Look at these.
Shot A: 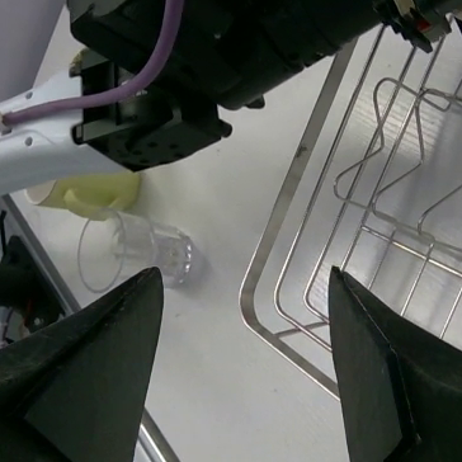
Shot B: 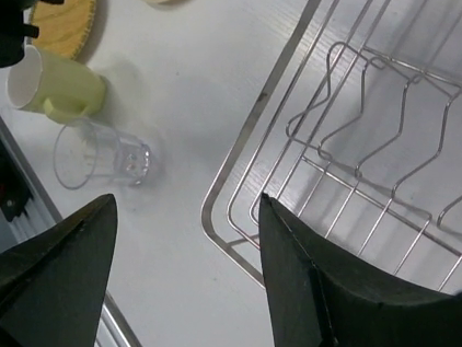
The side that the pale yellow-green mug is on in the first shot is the left.
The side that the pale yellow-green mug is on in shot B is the left.
